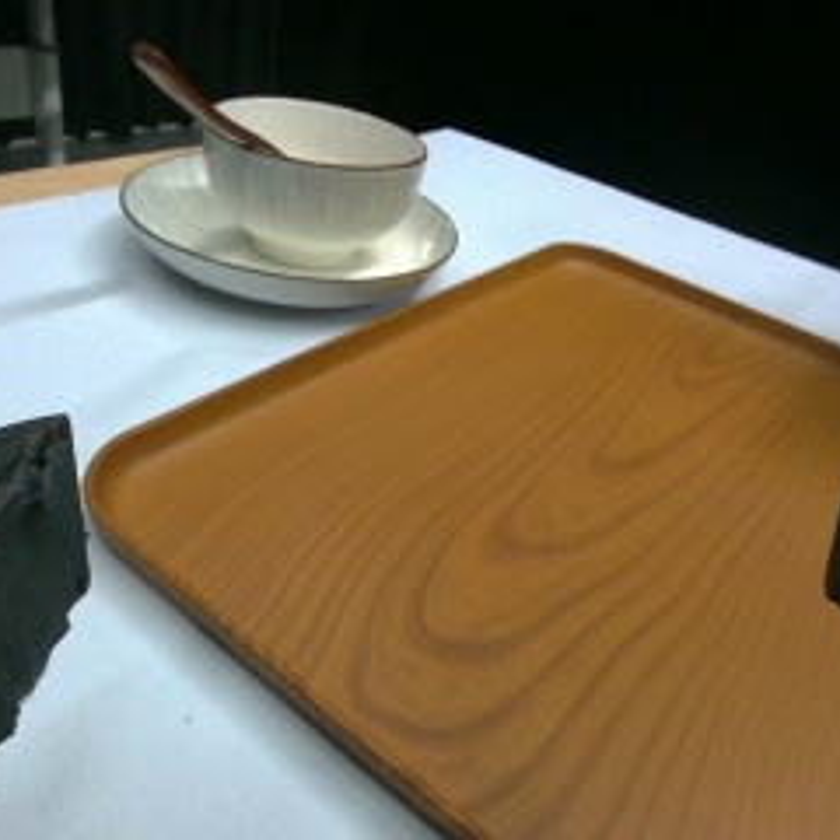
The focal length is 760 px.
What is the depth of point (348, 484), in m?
0.276
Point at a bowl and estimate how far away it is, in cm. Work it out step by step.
Location: (320, 201)
Edge pixels: (211, 182), (418, 182)
Size in the image = 418 − 211 = 207 px
True size ≈ 10.2 cm
Distance = focal length × true size ÷ size in the image = 760 × 10.2 ÷ 207 = 37.4 cm
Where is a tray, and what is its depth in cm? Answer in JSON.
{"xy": [484, 519], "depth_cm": 27.1}
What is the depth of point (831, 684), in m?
0.235
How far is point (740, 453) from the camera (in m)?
0.337
